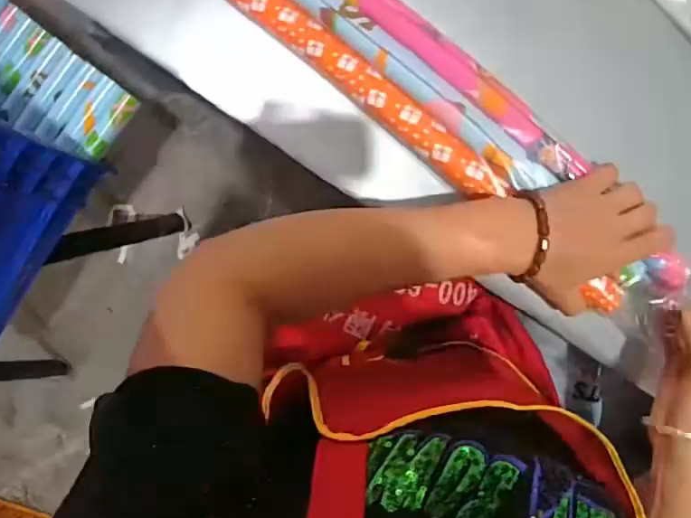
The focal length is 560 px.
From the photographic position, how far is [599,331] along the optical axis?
42.4 cm

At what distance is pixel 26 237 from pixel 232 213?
55.4 cm

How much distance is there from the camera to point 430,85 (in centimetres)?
40.5

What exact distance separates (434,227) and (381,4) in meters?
0.194

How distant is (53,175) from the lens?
45.4 centimetres

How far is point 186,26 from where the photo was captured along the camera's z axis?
1.335 metres

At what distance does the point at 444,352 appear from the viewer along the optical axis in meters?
0.512

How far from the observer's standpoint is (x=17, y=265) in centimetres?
49.5

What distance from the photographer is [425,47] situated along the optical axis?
1.325ft

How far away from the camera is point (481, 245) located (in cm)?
35.3

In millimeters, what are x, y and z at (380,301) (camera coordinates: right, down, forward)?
(33, 40, 530)

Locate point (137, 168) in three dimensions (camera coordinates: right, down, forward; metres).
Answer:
(-0.420, -0.175, 1.056)

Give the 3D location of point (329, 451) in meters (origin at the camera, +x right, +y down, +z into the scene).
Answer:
(-0.008, 0.097, 0.268)

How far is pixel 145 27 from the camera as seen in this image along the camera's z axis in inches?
58.00
